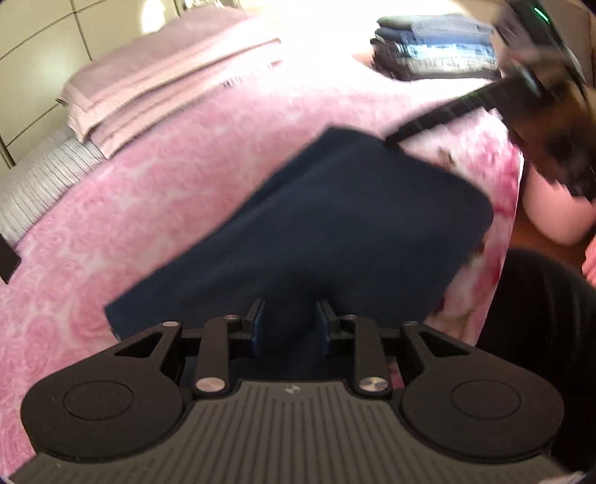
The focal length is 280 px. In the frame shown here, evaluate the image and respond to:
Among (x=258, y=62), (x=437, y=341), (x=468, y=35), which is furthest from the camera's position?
(x=258, y=62)

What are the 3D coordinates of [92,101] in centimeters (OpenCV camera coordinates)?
(-52.0, -36.1, 51.3)

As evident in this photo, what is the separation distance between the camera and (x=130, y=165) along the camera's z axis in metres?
0.543

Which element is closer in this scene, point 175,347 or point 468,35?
point 175,347

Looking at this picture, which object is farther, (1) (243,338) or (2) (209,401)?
(1) (243,338)

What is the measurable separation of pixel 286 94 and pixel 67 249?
1.973 feet

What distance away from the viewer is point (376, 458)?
38 millimetres

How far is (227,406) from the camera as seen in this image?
54mm

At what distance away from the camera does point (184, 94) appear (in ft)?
2.268

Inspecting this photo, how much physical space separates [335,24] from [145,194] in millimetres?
1104

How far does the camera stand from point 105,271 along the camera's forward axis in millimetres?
312

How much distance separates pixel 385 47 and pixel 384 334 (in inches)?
31.36

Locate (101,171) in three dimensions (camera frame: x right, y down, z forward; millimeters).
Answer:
(-489, -176, 572)

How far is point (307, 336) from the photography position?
158mm

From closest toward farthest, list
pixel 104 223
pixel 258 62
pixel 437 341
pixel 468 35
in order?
1. pixel 437 341
2. pixel 104 223
3. pixel 468 35
4. pixel 258 62

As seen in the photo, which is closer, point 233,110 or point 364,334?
point 364,334

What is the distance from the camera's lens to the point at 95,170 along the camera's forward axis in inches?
23.20

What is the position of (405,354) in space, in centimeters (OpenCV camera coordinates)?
(3.6, 3.7, 7.9)

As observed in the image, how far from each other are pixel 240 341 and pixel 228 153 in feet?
1.388

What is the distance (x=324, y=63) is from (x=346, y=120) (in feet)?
1.706

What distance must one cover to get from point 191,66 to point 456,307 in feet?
2.748

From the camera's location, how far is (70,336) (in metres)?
0.240

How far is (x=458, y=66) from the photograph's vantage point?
0.533 m
